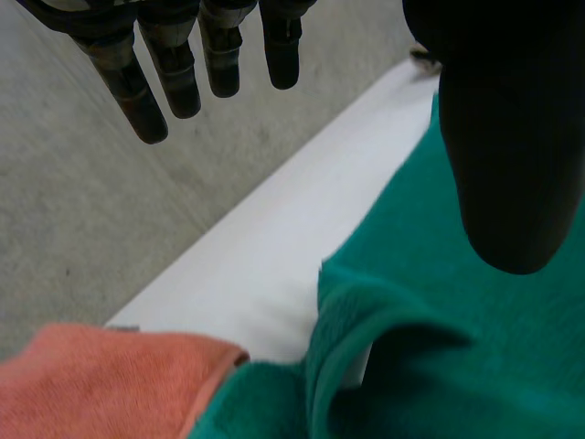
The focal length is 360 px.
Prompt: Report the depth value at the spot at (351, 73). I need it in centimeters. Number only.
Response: 84.6

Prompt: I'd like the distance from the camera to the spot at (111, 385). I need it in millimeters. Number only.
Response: 210

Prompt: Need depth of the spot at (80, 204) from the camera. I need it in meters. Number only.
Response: 0.546

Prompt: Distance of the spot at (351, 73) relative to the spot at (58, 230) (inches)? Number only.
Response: 27.0

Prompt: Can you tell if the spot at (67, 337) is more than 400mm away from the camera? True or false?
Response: False.

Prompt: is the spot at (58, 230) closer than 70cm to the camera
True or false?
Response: True.

